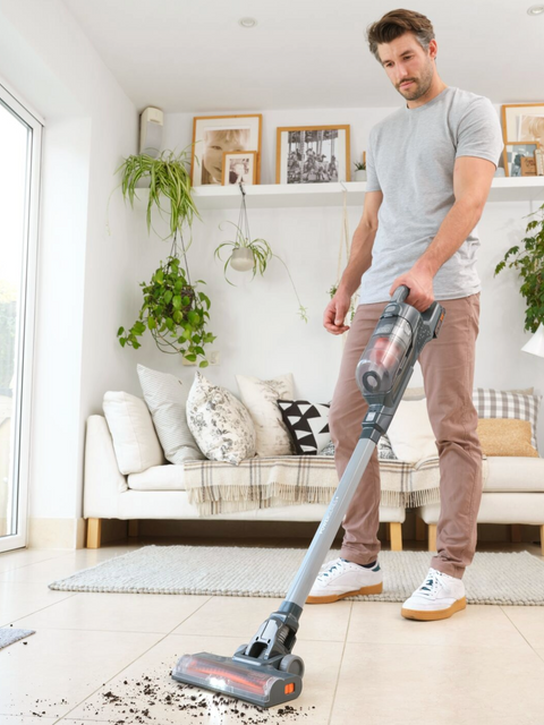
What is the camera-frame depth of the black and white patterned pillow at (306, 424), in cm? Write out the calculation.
Edges: (303, 400), (303, 454)
True size across the line of sight: about 26.5 cm
Apparent size = 454 - 400 = 54 px
Focal length: about 720 px
Depth = focal length * true size / apparent size = 720 * 26.5 / 54 = 353.3 cm
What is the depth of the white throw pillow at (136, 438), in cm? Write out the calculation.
Edges: (121, 391), (142, 471)
True size across the line of sight: about 36.4 cm
Apparent size = sqrt((142 - 121)^2 + (471 - 391)^2) = 83 px
Depth = focal length * true size / apparent size = 720 * 36.4 / 83 = 315.8 cm
